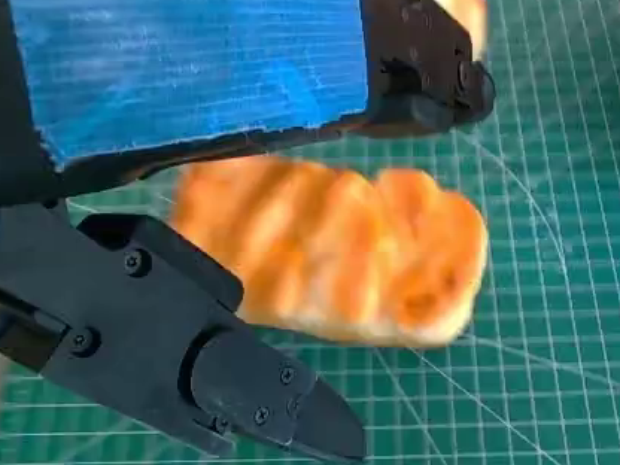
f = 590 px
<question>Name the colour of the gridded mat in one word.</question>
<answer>Green</answer>
<question>how about the surface at column 36, row 383, is it farther than 50 centimetres from the camera
Yes or no?</question>
<answer>No.</answer>
<question>What is the depth value of the bread at column 346, row 251?</question>
<answer>Approximately 18.6 centimetres.</answer>
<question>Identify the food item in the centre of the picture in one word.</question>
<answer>Bread</answer>
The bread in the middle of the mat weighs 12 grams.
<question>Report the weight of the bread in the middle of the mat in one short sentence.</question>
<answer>The bread weighs 12 grams.</answer>
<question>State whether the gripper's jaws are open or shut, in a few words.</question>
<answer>The jaws are open.</answer>
